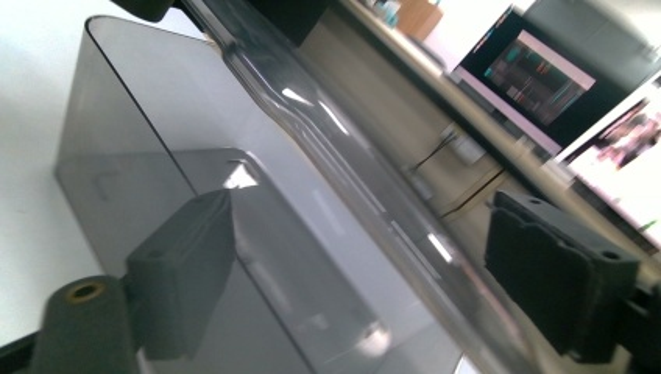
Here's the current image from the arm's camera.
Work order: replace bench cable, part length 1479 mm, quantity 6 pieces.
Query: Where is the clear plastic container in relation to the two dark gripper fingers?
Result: between them
Query: Could you figure out which of the box wall at x=258, y=234 and point x=610, y=310 is farther away? Format: JSON
Result: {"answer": "box wall at x=258, y=234"}
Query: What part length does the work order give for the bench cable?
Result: 1479 mm
Query: Estimate the distance that separates point x=629, y=64 and the box wall at x=258, y=234. [millimetres] Format: JSON
Result: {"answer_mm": 3848}
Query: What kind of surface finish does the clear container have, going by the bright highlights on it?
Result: smooth and glossy
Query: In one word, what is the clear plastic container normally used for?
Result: storage
